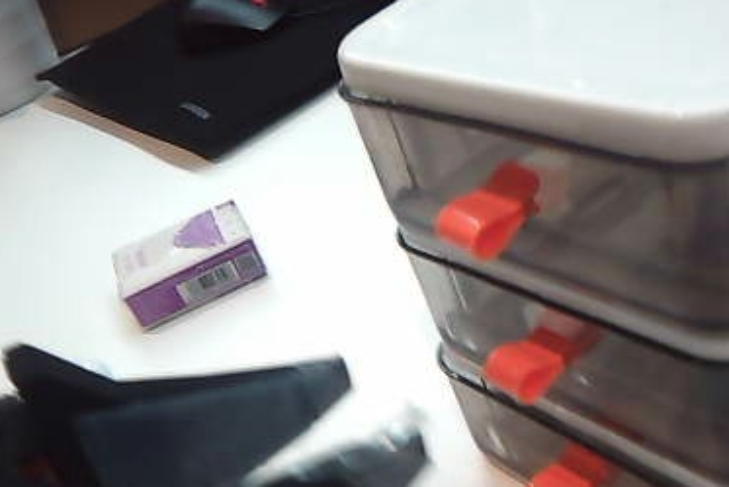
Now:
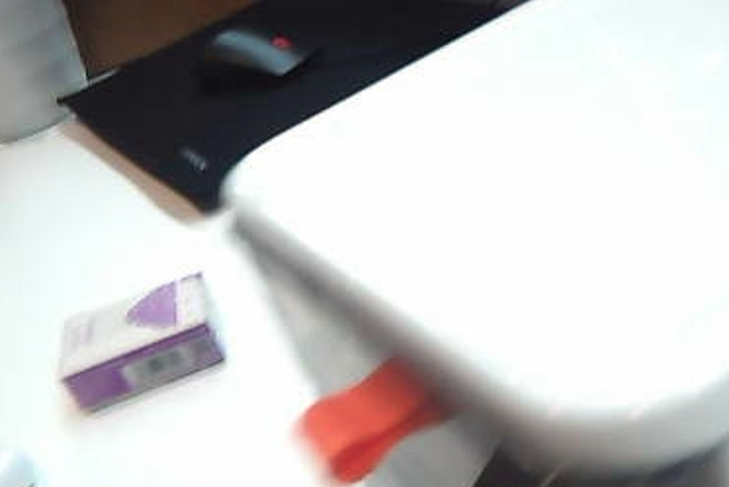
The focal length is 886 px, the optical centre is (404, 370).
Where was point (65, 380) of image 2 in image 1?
[126, 300]
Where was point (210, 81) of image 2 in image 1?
[189, 43]
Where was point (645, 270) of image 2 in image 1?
[722, 36]
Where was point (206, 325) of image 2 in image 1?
[251, 241]
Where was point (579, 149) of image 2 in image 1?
out of view
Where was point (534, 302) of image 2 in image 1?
[644, 67]
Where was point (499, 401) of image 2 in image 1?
[636, 124]
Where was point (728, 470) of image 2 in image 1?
out of view
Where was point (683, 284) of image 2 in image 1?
out of view
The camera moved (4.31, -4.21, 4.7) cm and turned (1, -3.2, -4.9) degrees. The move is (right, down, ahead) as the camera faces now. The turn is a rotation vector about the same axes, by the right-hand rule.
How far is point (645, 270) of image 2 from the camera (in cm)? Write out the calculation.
Match in image 1: (722, 36)
Lens distortion: small
With the camera's turn undone = (722, 36) rotated by (-1, 3.2, 4.9) degrees = (804, 77)
Disparity in y = 77 - 270 = -193 px
Pixels from centre = 77 - 370 = -293 px
Depth = (focal length × move down - pixels from centre × move ahead) / disparity = (886 × (-4.21) - (-293) × 4.7) / (-193) = (-3730.06 - (-1377.1)) / (-193) = -2352.96 / (-193) = 12.2 cm
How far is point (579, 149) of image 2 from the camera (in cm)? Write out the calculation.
Match in image 1: out of view, so can't triangulate
Estimated depth ≈ 15.8 cm
